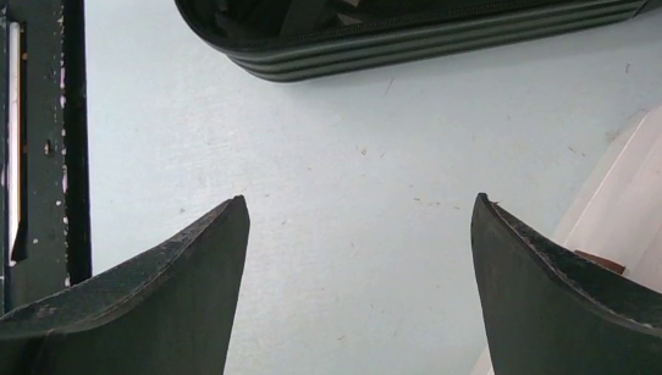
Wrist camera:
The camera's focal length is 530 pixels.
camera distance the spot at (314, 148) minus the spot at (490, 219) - 31.4 centimeters
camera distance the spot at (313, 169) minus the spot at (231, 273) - 30.3 centimeters
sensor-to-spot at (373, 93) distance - 43.3 centimeters
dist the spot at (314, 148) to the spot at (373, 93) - 6.7 centimeters
